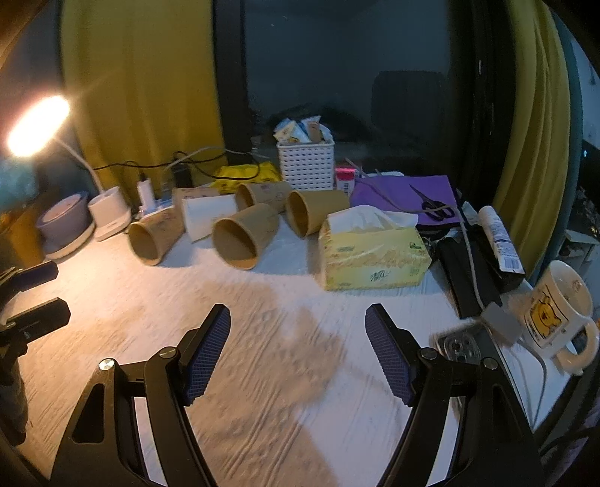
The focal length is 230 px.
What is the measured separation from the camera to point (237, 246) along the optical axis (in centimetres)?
31.6

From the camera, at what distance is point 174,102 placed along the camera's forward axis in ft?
1.09

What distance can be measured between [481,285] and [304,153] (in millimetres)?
340

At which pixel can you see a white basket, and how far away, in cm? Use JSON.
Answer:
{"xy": [306, 165], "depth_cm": 39.0}

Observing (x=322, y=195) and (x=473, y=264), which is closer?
(x=473, y=264)

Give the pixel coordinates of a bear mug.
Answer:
(555, 311)

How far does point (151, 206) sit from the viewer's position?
399mm

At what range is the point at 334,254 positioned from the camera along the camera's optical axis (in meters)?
0.24

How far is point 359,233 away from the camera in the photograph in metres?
0.25

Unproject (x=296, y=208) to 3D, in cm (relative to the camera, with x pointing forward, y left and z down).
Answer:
(35.5, 0.1, -5.6)

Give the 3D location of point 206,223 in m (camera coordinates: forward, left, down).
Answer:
(0.328, 0.137, -0.033)

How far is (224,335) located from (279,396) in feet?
0.34

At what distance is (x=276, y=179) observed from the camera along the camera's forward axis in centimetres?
42.5

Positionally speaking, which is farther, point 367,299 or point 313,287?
point 313,287

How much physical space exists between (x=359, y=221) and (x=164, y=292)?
0.26 metres

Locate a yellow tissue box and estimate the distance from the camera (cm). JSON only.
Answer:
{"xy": [371, 251], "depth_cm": 23.3}

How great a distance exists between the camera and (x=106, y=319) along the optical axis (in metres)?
0.22

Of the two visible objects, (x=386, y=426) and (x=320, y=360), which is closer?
(x=386, y=426)

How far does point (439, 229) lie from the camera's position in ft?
0.99

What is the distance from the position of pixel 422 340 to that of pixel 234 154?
0.49m
